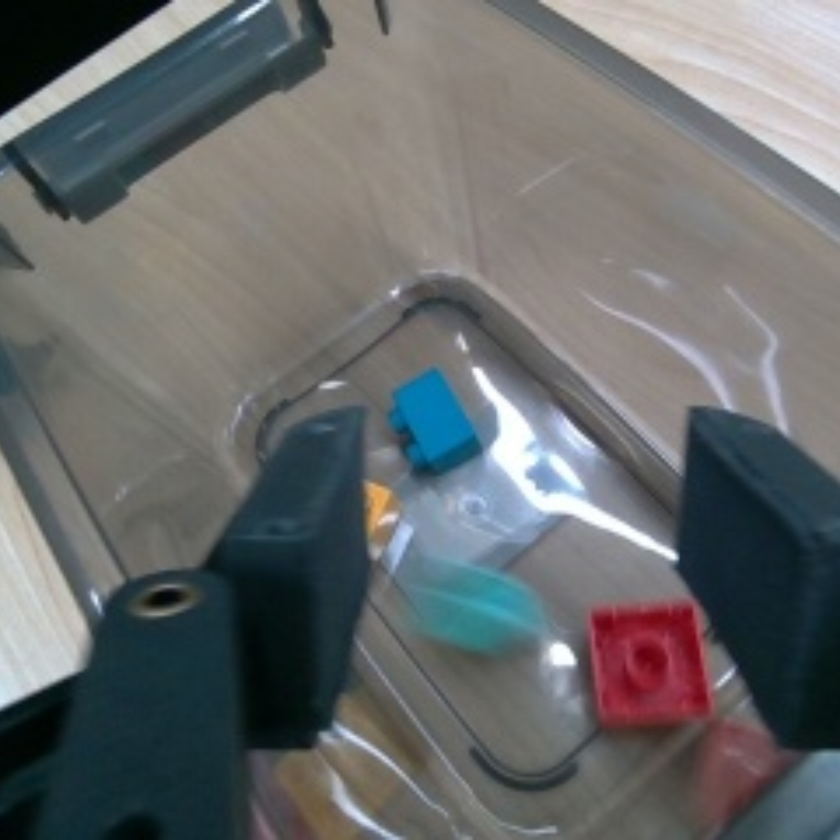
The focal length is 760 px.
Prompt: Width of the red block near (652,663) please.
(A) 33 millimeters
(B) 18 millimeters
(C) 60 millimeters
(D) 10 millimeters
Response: A

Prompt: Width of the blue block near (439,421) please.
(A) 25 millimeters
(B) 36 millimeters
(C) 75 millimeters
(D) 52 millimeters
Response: A

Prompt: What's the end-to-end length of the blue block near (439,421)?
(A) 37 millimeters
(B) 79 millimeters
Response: A

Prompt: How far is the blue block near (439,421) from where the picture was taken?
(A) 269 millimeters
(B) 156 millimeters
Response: A

